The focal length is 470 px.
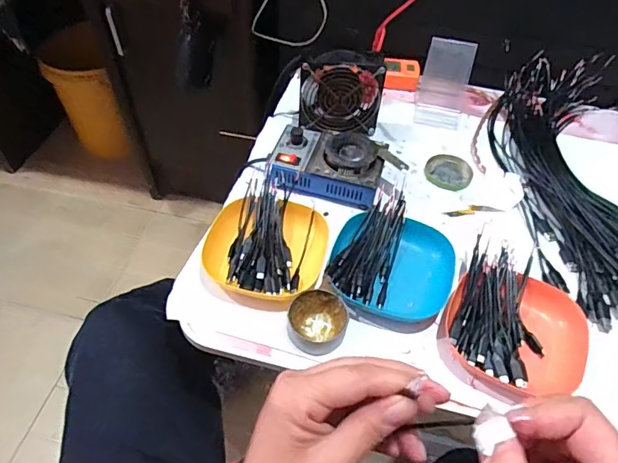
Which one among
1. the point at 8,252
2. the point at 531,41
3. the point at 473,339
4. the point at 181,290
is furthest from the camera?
the point at 8,252

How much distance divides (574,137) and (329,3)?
44.7cm

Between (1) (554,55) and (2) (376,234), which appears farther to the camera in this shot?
(1) (554,55)

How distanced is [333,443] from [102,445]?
14.44 inches

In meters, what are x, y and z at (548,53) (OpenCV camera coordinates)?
(0.390, -0.290, 0.760)

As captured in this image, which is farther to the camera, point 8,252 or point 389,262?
point 8,252

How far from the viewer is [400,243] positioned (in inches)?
22.13

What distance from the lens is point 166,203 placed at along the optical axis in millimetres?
1266

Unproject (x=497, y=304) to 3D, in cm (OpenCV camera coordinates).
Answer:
(20.1, 7.8, 49.9)

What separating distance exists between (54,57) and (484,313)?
1200 millimetres

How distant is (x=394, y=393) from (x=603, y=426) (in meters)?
0.10

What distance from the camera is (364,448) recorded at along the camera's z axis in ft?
0.82

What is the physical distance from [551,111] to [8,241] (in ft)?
3.89

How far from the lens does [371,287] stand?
52.9cm

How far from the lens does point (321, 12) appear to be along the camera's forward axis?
0.77 m

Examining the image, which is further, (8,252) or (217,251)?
(8,252)

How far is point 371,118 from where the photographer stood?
0.71 m

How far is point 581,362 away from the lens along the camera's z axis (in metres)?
0.47

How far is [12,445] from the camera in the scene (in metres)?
0.90

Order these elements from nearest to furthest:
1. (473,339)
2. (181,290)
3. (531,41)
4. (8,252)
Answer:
1. (473,339)
2. (181,290)
3. (531,41)
4. (8,252)

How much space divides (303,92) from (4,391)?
83.8 cm

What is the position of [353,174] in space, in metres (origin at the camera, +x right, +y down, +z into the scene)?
(0.058, -0.074, 0.607)

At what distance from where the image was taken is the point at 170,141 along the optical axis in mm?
1166
